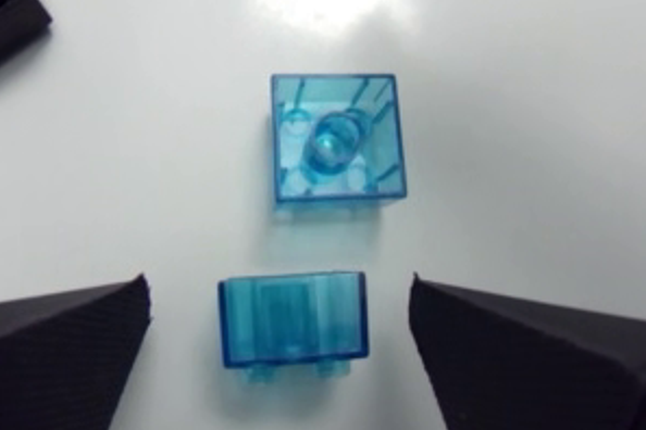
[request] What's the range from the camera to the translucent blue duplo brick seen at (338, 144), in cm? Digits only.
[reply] 11.9
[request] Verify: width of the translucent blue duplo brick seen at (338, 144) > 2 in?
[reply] no
